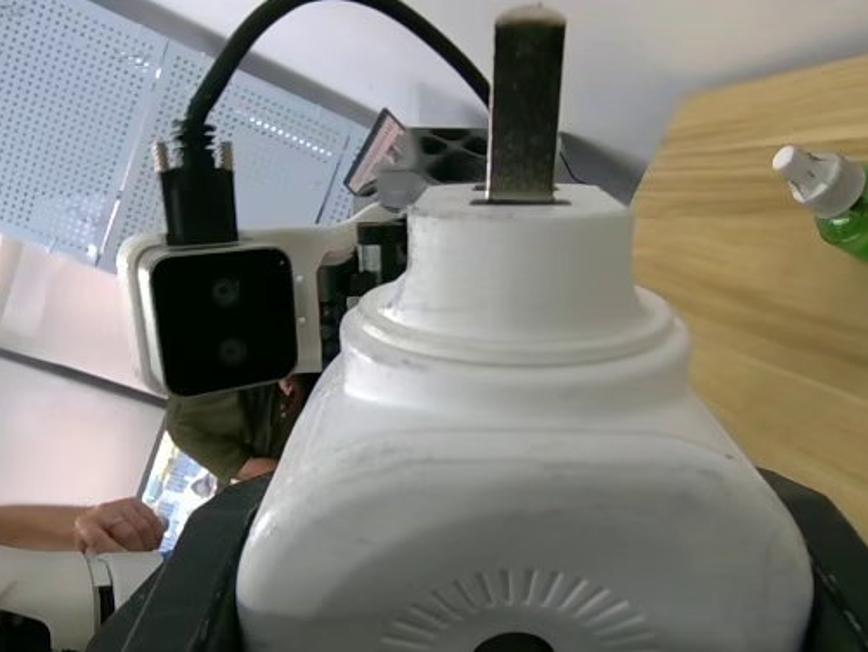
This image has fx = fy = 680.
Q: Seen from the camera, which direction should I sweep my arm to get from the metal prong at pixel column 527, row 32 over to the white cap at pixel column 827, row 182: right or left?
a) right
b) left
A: a
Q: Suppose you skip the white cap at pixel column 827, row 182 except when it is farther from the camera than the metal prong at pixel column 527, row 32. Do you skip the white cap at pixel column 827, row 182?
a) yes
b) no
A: b
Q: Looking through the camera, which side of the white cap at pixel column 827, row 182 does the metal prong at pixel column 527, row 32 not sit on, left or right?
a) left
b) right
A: b
